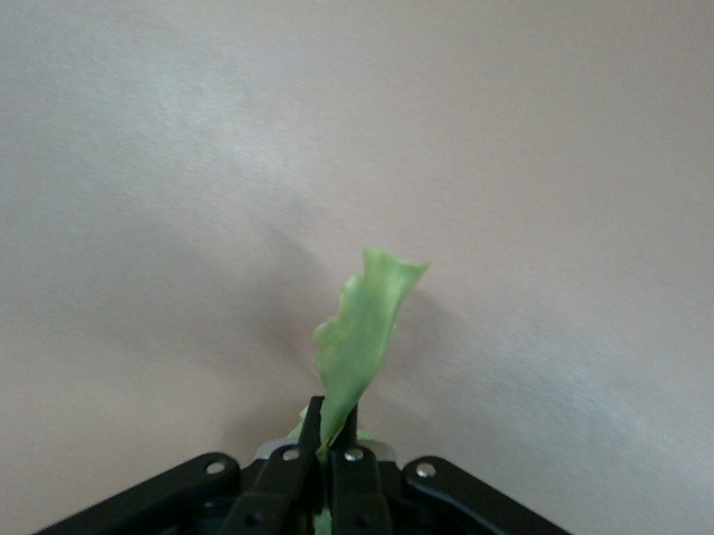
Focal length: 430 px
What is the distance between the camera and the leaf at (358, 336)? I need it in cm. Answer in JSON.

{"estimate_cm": 13.1}

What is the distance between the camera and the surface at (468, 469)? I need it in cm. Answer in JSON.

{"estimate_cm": 20.4}

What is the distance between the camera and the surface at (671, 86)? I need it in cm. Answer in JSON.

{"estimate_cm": 19.3}

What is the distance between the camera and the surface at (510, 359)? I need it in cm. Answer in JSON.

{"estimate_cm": 20.1}

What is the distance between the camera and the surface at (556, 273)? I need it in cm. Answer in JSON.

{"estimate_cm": 19.8}

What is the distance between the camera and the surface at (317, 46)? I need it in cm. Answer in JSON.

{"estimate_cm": 18.6}

